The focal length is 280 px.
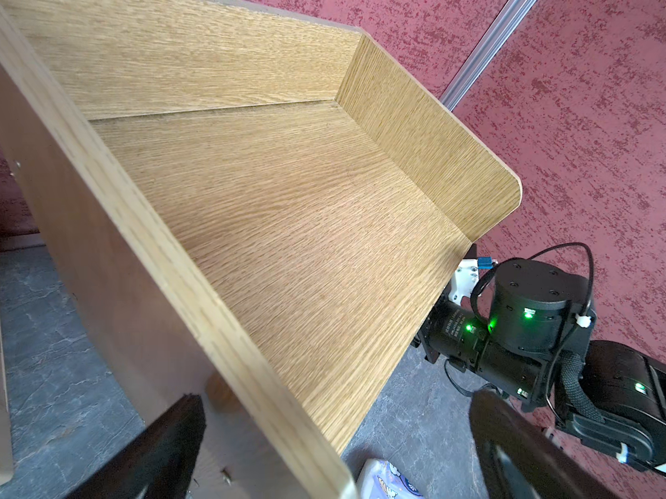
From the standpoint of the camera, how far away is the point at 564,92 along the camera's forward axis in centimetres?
54.0

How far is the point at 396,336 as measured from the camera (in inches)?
8.36

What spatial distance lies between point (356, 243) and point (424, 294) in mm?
78

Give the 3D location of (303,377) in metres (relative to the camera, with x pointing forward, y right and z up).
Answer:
(0.174, -0.018, -0.074)

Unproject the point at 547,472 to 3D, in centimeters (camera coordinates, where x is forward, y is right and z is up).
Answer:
(6.2, 4.8, -4.6)

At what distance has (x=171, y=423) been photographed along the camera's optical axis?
3.15 inches

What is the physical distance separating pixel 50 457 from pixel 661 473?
1.911ft

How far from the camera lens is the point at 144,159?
0.606 ft

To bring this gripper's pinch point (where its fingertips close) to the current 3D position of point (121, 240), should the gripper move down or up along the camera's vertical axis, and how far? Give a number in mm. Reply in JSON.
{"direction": "up", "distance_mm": 52}

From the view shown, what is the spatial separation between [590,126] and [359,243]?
58.7 centimetres

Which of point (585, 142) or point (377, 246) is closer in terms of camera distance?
point (377, 246)

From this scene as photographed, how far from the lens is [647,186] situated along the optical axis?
48.0 cm

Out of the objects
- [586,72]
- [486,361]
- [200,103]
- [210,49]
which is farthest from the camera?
[586,72]

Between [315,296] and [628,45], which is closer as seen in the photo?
[315,296]

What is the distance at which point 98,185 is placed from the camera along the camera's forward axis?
0.282 ft

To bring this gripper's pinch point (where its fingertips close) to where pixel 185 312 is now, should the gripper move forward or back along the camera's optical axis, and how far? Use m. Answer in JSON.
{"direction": "back", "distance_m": 0.017}

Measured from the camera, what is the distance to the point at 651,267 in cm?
49.5

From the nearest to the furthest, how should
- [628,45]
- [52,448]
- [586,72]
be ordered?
[52,448], [628,45], [586,72]

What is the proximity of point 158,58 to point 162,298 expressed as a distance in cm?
17.1

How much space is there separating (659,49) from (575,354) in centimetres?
55.0

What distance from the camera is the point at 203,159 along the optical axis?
0.206m

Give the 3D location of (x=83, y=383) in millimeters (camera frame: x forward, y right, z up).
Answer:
(360, -314, -158)

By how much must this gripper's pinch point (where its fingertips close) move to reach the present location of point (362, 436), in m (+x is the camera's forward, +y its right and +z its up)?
(0.382, 0.048, -0.247)

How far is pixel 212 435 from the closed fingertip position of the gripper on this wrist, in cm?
4.6

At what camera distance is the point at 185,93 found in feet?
0.682

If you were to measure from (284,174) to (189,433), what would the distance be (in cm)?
18.8
